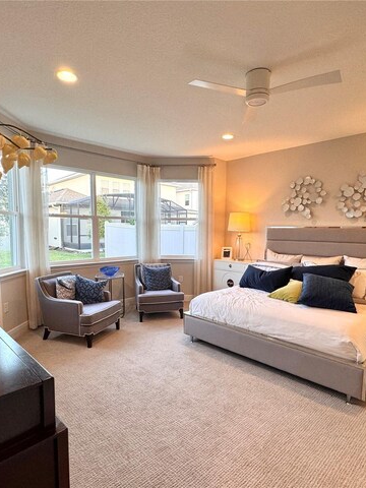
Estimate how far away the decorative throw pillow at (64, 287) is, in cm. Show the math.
Edge pixels: (65, 275), (65, 299)
Real size ≈ 30.4 cm
Size in pixels = 299 - 275 = 24 px
Focal length ≈ 290 px
Distance from the camera = focal length × real size / size in pixels = 290 × 30.4 / 24 = 367.3 cm
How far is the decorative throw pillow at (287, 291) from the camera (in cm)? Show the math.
Edge pixels: (269, 294), (300, 294)
Real size ≈ 34.0 cm
Size in pixels = 300 - 269 = 31 px
Distance from the camera = focal length × real size / size in pixels = 290 × 34.0 / 31 = 318.1 cm
